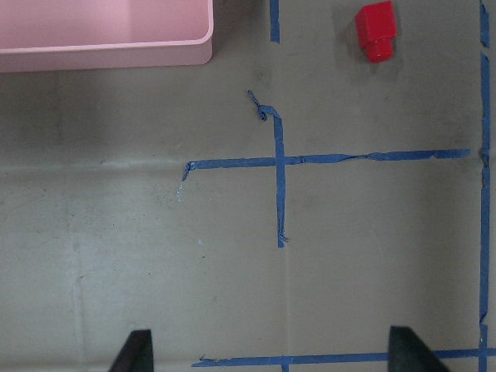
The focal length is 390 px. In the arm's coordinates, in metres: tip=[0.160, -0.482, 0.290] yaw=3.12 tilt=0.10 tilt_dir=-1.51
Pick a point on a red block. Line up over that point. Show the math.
Red block: at (375, 18)
Where the gripper would land: (253, 244)
Offset right in the picture ≈ 0.132 m
Offset up in the picture ≈ 0.241 m
Picture right, in the arm's axes = (cos(yaw), sin(yaw)) = (cos(3.12), sin(3.12)) = (-1.000, 0.022)
Picture up, in the arm's axes = (-sin(yaw), cos(yaw)) = (-0.022, -1.000)
Move = offset right × picture right + offset up × picture up = 0.132 × (-1.000, 0.022) + 0.241 × (-0.022, -1.000) = (-0.137, -0.238) m
Target = tip + move = (0.160, -0.482) + (-0.137, -0.238) = (0.023, -0.720) m
Length of the move = √((-0.137)² + (-0.238)²) = 0.275 m
Lined up already (within 0.02 m)? 0.275 ≥ 0.02, so no
